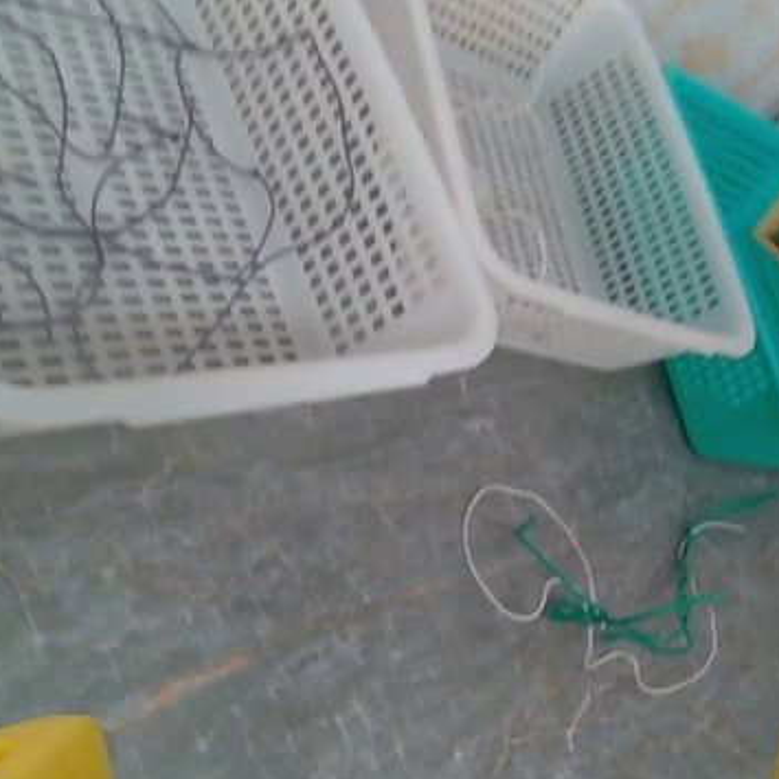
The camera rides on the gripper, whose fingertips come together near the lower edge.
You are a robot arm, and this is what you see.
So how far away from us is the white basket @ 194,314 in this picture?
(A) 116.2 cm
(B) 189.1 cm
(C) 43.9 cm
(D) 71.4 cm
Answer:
C
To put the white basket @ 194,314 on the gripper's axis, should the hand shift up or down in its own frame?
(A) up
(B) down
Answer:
B
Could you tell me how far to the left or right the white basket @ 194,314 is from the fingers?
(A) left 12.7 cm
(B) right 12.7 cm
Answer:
A
